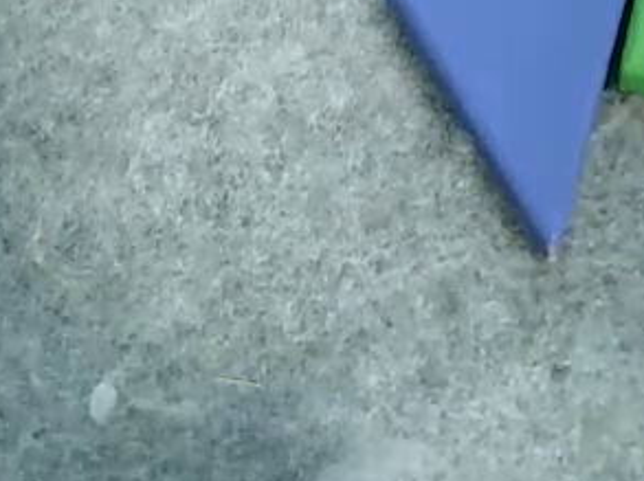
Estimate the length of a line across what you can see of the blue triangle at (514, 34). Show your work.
Actual size ≈ 3.2 cm
Edges: (388, 3), (612, 58)
Apparent size = sqrt((612 - 388)^2 + (58 - 3)^2) = 231 px
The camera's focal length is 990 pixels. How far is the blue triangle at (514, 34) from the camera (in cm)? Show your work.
Distance = focal length * actual size / apparent size = 990 * 3.2 / 231 = 13.7 cm
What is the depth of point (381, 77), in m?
0.145
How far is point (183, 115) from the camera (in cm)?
15.0
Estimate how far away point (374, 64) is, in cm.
14.6
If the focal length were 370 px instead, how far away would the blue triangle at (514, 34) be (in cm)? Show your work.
Distance = focal length * actual size / apparent size = 370 * 3.2 / 231 = 5.1 cm
